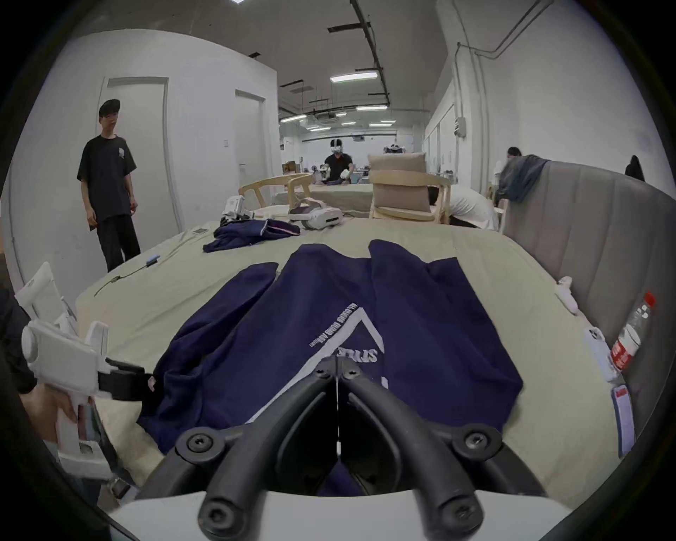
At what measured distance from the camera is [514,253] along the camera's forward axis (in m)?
0.552

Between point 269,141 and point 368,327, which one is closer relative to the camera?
point 368,327

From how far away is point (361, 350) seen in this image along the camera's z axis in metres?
0.274

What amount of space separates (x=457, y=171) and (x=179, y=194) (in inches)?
185.71

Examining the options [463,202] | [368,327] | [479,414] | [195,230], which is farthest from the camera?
[463,202]

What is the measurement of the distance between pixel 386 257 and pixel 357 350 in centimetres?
23.3

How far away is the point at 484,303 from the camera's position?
343 mm

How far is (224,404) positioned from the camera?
7.56 inches

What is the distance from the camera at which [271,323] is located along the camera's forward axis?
31.3 cm

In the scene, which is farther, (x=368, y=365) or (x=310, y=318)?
(x=310, y=318)

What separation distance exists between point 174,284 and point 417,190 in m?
1.322

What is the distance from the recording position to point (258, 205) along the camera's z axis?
318.0 cm

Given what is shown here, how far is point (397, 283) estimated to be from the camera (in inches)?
14.92

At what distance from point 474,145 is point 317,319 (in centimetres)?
375.8

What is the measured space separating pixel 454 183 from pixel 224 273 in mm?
4645

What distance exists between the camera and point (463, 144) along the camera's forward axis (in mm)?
2752

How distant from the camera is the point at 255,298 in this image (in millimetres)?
371

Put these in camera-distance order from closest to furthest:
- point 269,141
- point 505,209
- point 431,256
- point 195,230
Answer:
point 431,256 < point 505,209 < point 195,230 < point 269,141

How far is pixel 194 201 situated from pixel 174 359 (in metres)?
2.472

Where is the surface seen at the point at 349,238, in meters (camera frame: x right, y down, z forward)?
(0.041, -0.116, 0.704)

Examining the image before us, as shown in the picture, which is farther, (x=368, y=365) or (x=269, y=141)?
(x=269, y=141)

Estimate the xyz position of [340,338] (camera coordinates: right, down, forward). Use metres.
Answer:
(0.004, 0.103, 0.298)

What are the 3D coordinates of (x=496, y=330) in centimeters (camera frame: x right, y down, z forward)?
(28.3, 10.6, 27.4)
